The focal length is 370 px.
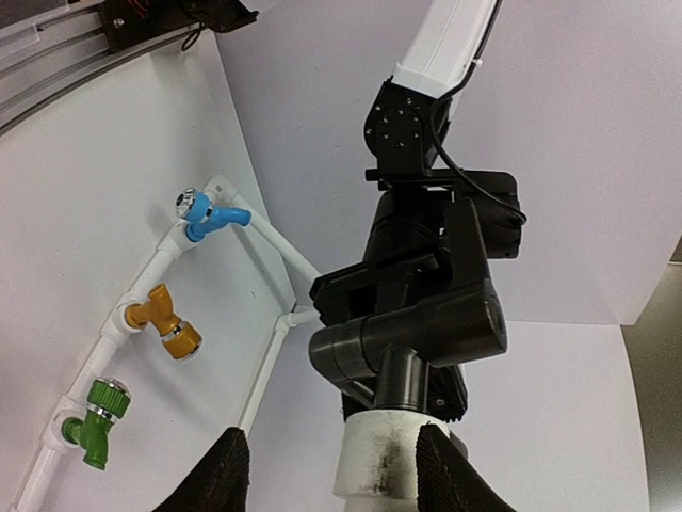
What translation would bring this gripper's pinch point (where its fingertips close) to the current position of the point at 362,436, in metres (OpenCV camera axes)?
(0.007, 0.005, 0.012)

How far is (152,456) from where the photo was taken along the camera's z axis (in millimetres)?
452

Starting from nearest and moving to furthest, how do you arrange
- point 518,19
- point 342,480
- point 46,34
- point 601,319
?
1. point 342,480
2. point 46,34
3. point 518,19
4. point 601,319

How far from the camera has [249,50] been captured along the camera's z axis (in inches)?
22.98

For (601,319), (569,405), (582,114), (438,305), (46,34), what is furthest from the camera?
(601,319)

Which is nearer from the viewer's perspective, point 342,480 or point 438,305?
point 342,480

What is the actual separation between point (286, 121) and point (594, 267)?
0.750 meters

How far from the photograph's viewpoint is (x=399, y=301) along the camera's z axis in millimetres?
188

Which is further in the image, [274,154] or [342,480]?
[274,154]

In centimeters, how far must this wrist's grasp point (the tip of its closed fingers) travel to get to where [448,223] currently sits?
11.2

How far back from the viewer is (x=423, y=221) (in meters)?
0.263

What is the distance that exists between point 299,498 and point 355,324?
68.1 centimetres

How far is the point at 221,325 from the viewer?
64.9 centimetres

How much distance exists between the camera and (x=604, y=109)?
0.487 metres

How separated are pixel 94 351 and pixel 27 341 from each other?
8.8 cm

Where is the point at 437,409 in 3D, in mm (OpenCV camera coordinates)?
(79, 116, 256)

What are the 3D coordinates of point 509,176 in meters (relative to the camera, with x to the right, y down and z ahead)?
(0.140, -0.064, 0.264)

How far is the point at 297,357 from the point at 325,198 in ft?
1.365

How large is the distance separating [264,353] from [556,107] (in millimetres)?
786

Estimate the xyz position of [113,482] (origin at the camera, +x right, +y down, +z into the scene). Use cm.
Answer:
(-29.8, 30.6, 37.1)

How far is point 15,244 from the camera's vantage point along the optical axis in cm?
26.7

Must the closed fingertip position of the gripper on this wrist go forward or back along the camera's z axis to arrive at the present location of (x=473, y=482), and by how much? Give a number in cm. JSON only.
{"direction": "back", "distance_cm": 3.1}

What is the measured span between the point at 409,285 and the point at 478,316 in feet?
0.246

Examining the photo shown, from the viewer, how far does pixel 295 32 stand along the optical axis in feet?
1.793

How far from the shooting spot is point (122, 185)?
40.6 cm

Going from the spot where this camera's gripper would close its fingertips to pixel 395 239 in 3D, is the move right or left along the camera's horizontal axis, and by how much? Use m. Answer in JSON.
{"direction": "right", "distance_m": 0.040}

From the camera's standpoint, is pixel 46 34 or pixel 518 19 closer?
pixel 46 34
